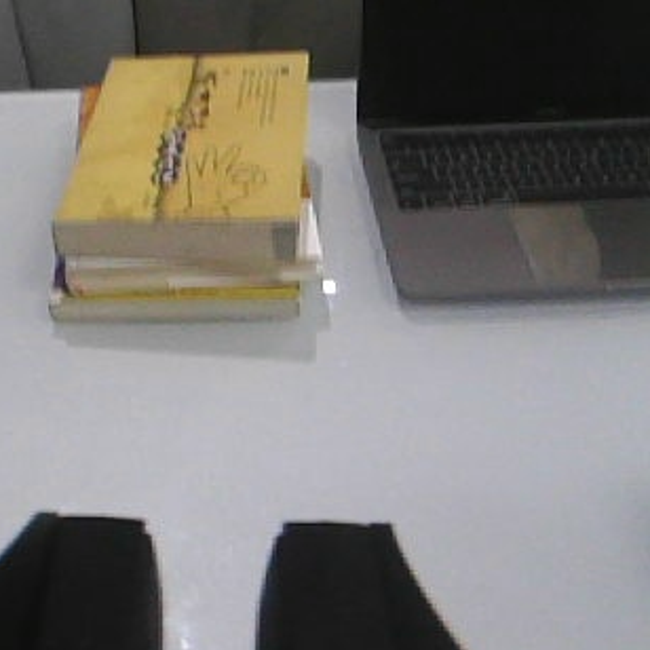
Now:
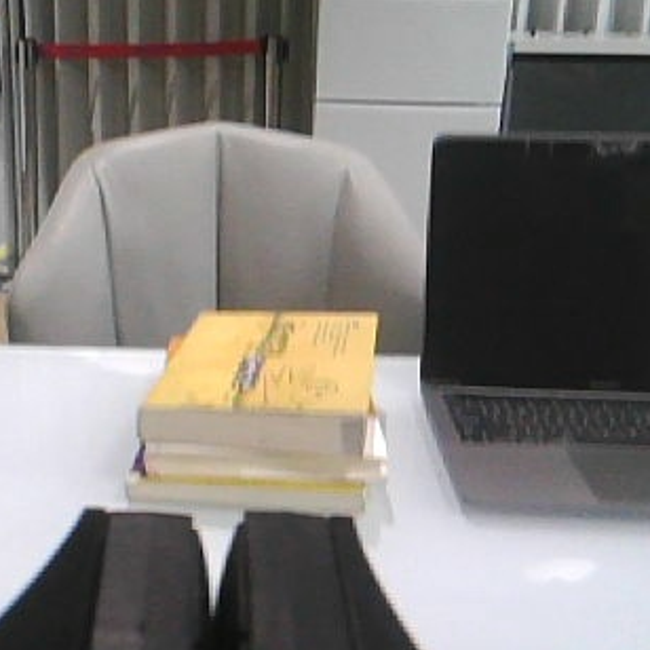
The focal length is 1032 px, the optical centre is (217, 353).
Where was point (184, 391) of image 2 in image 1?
[100, 195]
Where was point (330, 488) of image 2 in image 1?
[263, 291]
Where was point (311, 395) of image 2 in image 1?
[238, 191]
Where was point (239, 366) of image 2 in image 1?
[158, 149]
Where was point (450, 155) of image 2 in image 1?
out of view
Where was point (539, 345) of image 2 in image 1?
[484, 75]
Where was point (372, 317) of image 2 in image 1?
[302, 57]
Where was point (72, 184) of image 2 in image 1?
out of view
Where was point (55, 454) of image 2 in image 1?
out of view
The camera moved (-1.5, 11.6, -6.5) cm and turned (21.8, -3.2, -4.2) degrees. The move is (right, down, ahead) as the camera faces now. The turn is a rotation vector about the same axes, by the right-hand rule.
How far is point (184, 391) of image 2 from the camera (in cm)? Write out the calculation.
Match in image 1: (100, 195)
Lens distortion: small
Without the rotation = (100, 195) rotated by (-21.8, 3.2, 4.2) degrees = (155, 586)
Parallax in y = 586 - 391 = 195 px
Pixels from centre = 586 - 353 = 233 px
Depth = (focal length * move down - pixels from centre * move ahead) / parallax = (1032 * 11.6 - 233 * (-6.5)) / 195 = (11971.2 - (-1514.5)) / 195 = 13485.7 / 195 = 69.2 cm
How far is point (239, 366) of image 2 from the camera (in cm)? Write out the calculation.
Match in image 1: (158, 149)
Lens distortion: small
Without the rotation = (158, 149) rotated by (-21.8, 3.2, 4.2) degrees = (217, 545)
Parallax in y = 545 - 366 = 179 px
Pixels from centre = 545 - 353 = 192 px
Depth = (focal length * move down - pixels from centre * move ahead) / parallax = (1032 * 11.6 - 192 * (-6.5)) / 179 = (11971.2 - (-1248)) / 179 = 13219.2 / 179 = 73.9 cm
